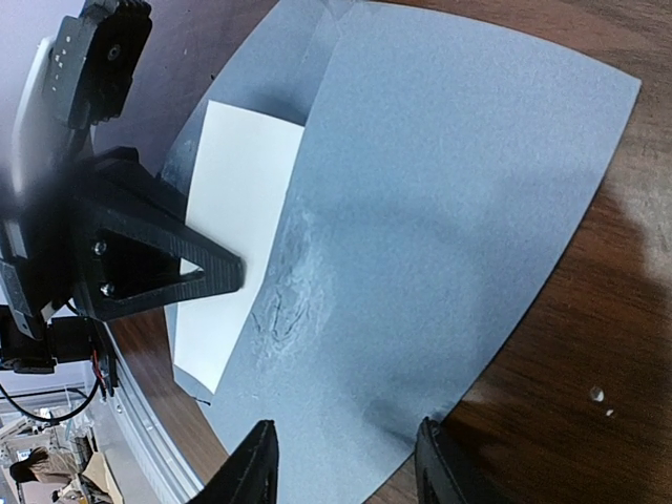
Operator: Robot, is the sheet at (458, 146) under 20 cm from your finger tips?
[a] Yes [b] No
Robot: a
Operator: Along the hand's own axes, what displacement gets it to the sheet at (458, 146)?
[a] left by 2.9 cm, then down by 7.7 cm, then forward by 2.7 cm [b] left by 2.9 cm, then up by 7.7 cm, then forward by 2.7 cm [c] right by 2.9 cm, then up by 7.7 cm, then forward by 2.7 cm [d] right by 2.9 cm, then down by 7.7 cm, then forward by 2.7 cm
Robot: c
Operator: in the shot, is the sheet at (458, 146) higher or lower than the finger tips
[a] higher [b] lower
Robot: a
